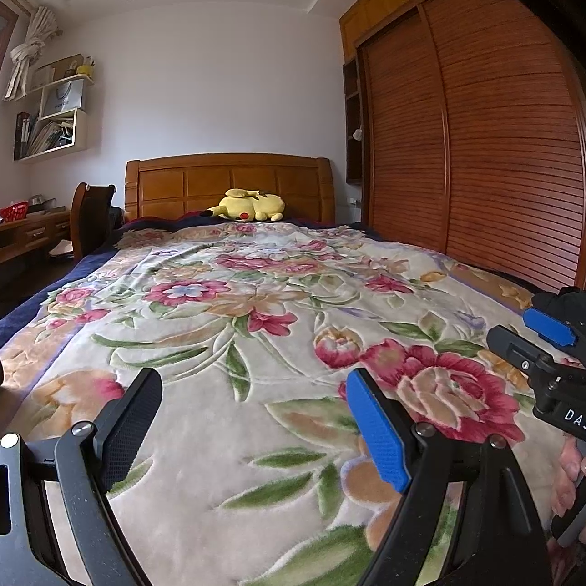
Splitting the image down the middle, would the left piece hold more or less of the wooden headboard near column 168, row 186 than the right piece?
Answer: more
For someone standing in front of the camera and facing it, is the wooden headboard near column 168, row 186 to their right or left?
Answer: right
